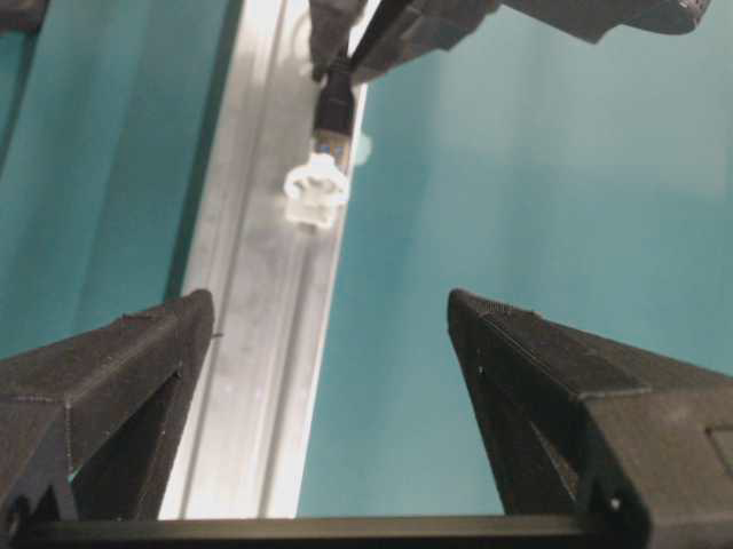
Which is farther from the spot the photo was taken from, the point at 241,263 or the point at 175,423? Answer in a sentence.
That's the point at 241,263.
Could you check which is nearer to the camera, the point at 226,247 or the point at 695,469? Tell me briefly.
Going with the point at 695,469.
From this vantage point, how far off is the point at 266,199? Tell me briefly.
Looks like 11.7 in.
Checking: how far is the point at 215,235 from my camera right now? Tell me briefly.
Roughly 11.3 in from the viewpoint.
So how far away from us is the point at 361,443 in this picture? Answer in a sentence.
The camera is 12.0 in from the point at 361,443.
How far is the point at 361,443 away from the point at 226,247? Tell me briefly.
Around 3.9 in.
